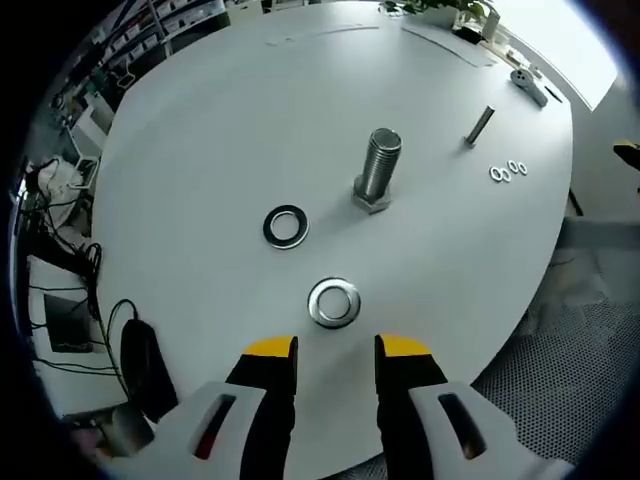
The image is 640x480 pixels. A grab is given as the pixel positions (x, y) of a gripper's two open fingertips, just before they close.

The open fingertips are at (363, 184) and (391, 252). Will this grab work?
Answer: No

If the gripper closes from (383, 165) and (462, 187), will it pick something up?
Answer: No

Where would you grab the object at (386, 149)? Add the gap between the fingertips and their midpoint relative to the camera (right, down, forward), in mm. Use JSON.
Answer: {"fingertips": [[333, 157], [421, 181]], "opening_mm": 63, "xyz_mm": [31, -50, 135]}

